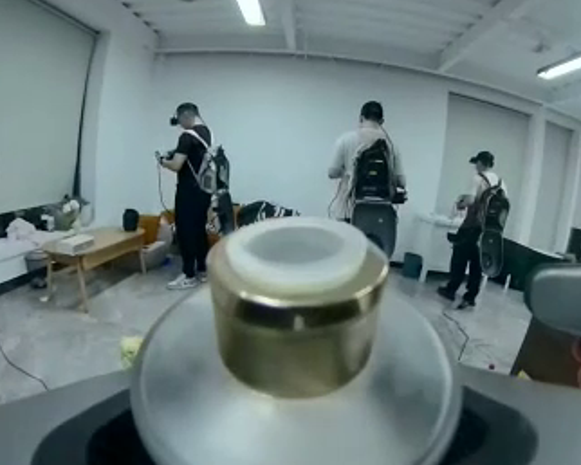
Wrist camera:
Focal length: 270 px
Q1. Tell me how far into the scene point <67, 314> sits, measured from the camera.
A1. Point <67, 314> has a depth from the camera of 1.54m.

Q2. Which is more close to camera, point <69, 146> or point <83, 312>?
A2. Between point <69, 146> and point <83, 312>, the lens is nearest to point <83, 312>.

Q3. Guess how far the container at <296, 328> is from the lens.
A3. From where the picture was taken, the container at <296, 328> is about 0.07m away.

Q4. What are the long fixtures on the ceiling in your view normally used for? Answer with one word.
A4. Lighting

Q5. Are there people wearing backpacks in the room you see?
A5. Yes, people in the room are wearing backpacks.

Q6. Which has the lower depth value, point <58, 91> or point <403, 49>?
A6. In this photo, of point <58, 91> and point <403, 49>, the one closer to the camera is point <58, 91>.

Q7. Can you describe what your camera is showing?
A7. A gold-coloured cylinder with a translucent white top is close to the camera, and behind it three people with backpacks stand in a white-walled room with a wooden table on the left.

